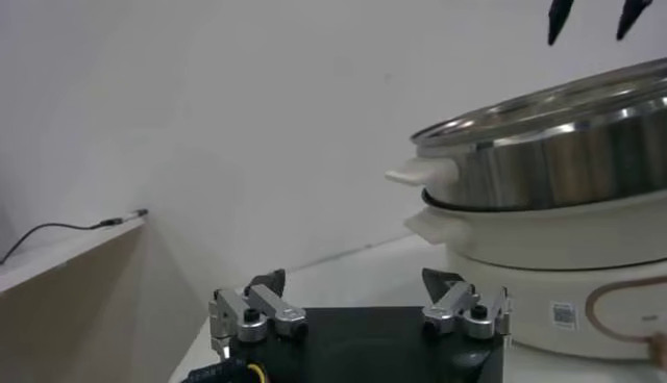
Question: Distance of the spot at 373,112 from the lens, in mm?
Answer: Its depth is about 671 mm.

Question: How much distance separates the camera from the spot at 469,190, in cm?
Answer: Depth: 30.3 cm.

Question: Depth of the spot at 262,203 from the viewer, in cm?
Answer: It's roughly 69.2 cm from the lens.

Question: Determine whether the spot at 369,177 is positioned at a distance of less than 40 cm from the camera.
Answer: no

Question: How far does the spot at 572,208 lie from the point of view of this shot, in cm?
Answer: 24.7 cm.

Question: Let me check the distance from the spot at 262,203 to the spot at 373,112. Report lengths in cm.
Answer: The distance is about 28.6 cm.

